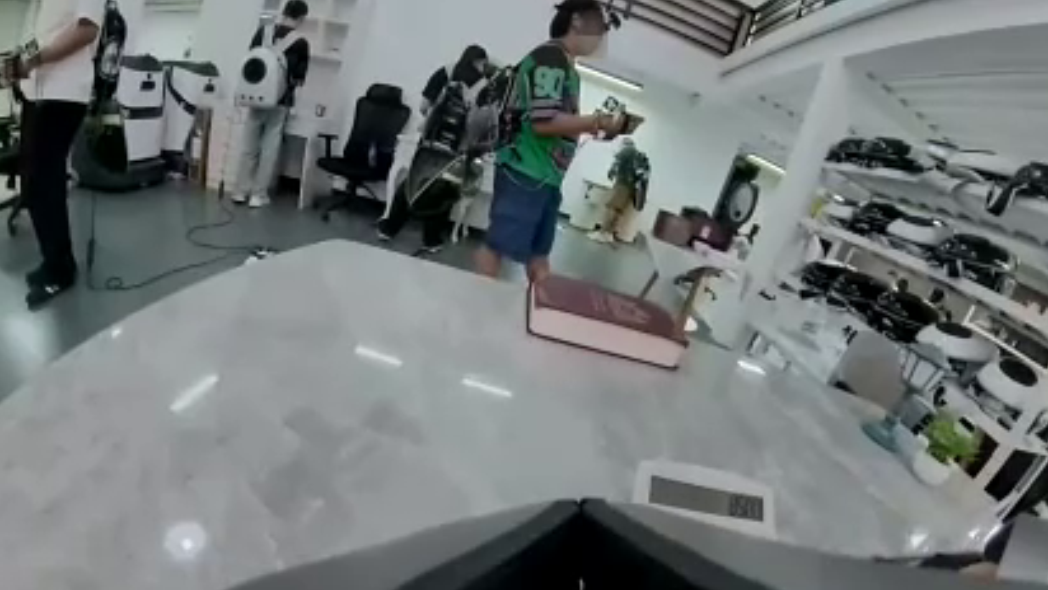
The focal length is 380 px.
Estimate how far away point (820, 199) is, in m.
2.372
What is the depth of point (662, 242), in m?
1.978
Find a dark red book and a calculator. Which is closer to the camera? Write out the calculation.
Dark red book: pixel (611, 321), depth ≈ 49.9 cm
Calculator: pixel (713, 499), depth ≈ 25.5 cm
Depths: 25.5 < 49.9
Closer to the camera: calculator
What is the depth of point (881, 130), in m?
2.600
